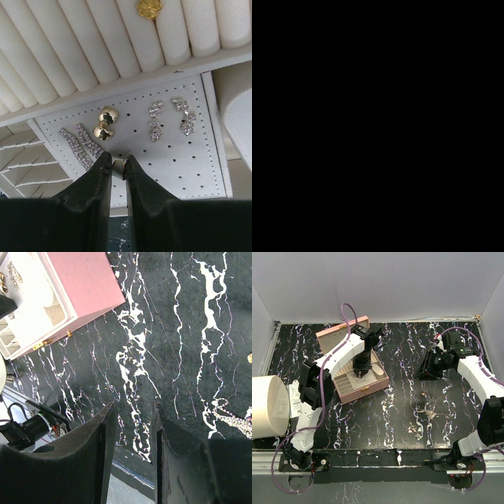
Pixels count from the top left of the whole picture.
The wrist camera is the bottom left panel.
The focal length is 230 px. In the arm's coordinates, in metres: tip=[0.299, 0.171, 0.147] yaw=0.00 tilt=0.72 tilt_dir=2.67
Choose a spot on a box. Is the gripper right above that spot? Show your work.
Box: at (83, 283)
Spot straight below the gripper: (212, 342)
Error right in the image ≈ -0.129 m
Error up in the image ≈ 0.052 m
Image right, in the arm's axes = (cos(yaw), sin(yaw)) = (cos(0.00), sin(0.00)) = (1.000, 0.000)
Image up, in the arm's axes = (-sin(yaw), cos(yaw)) = (0.000, 1.000)
Move = error right * image right + error up * image up = -0.129 * (1.000, 0.000) + 0.052 * (0.000, 1.000) = (-0.129, 0.052) m
Goal = tip + move = (0.299, 0.171) + (-0.129, 0.052) = (0.170, 0.223) m
Length of the move = sqrt((-0.129)^2 + 0.052^2) = 0.139 m
Lined up (within 0.02 m)? 0.139 >= 0.02, so no
